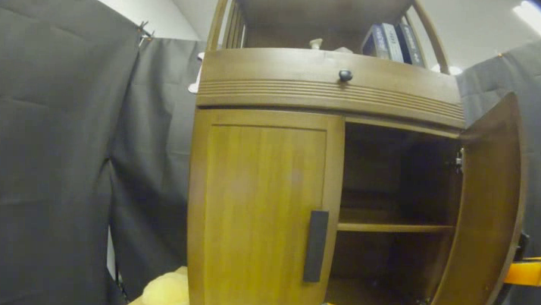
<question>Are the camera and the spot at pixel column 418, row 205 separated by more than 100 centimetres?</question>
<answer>No</answer>
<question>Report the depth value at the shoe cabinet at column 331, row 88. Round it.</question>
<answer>Looks like 48 centimetres.</answer>
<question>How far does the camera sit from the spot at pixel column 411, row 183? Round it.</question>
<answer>The depth is 68 centimetres.</answer>
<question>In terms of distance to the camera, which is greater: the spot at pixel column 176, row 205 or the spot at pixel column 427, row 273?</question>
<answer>The spot at pixel column 176, row 205, it's more distant.</answer>
